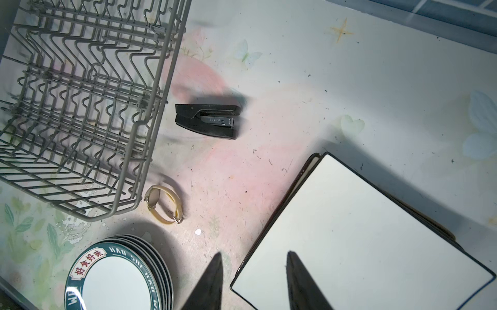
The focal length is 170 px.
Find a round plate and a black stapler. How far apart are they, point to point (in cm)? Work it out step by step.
Round plate: pixel (111, 281), depth ≈ 29.7 cm
Black stapler: pixel (207, 119), depth ≈ 27.4 cm
Difference in the image plane ≈ 30.4 cm
Depth difference = 29.7 - 27.4 = 2.3 cm
Total distance = √(difference in the image plane² + depth difference²) = √(30.4² + 2.3²) = 30.5 cm
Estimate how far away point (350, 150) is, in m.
0.260
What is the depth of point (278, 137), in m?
0.277
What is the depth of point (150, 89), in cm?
31.5
